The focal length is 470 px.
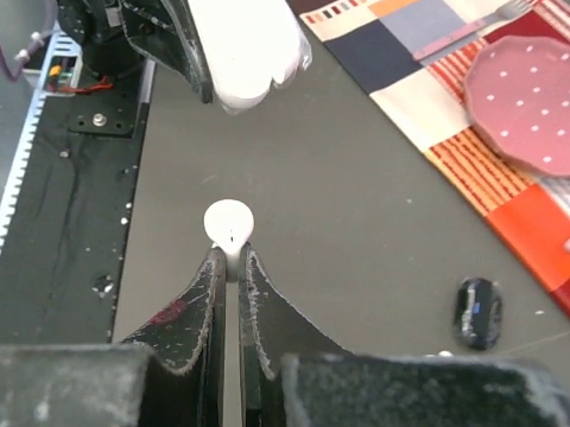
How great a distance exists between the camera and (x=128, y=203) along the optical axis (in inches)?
18.10

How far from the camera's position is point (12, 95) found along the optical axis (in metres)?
0.490

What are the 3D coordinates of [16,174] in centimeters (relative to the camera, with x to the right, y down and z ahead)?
(-27.6, -3.9, 45.3)

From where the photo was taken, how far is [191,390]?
44 millimetres

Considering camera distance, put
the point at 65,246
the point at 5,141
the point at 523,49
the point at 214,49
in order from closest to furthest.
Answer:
the point at 214,49, the point at 65,246, the point at 5,141, the point at 523,49

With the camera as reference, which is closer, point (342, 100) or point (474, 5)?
point (342, 100)

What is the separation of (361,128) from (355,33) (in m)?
0.143

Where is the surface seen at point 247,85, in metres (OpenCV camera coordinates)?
(-0.017, -0.056, 0.201)

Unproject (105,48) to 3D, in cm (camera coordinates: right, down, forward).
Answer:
(-18.4, -16.9, 45.5)

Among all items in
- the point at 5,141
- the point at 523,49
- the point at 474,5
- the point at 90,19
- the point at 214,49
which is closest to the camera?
the point at 214,49

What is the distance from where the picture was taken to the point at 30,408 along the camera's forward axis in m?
0.031

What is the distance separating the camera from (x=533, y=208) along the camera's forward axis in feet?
1.668

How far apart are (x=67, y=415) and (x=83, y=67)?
1.817 ft

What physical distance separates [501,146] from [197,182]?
13.07 inches

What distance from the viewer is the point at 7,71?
0.492 metres

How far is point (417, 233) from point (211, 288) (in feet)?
1.340

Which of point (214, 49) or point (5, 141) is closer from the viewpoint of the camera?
point (214, 49)

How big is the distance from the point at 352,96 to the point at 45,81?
35.4 cm

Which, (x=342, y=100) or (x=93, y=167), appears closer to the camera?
(x=93, y=167)

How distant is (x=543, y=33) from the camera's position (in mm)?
617

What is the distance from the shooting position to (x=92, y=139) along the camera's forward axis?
48.1 centimetres

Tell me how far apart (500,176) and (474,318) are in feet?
0.571

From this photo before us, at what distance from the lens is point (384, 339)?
0.439 metres
